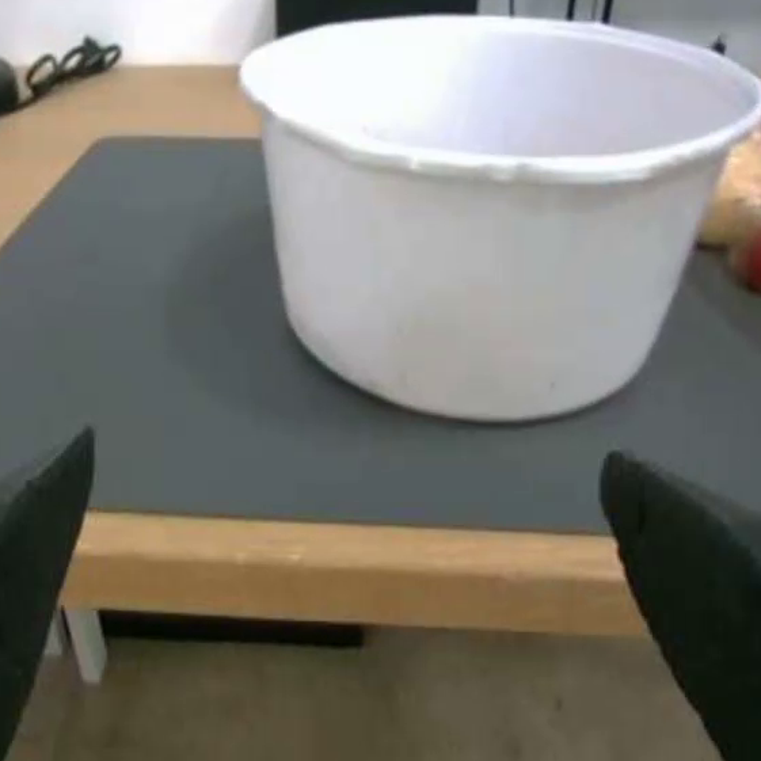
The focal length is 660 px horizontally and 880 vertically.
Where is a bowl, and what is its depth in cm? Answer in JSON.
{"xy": [498, 210], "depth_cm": 23.2}
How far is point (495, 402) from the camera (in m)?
0.285
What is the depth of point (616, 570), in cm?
24.0
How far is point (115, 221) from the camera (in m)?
0.458
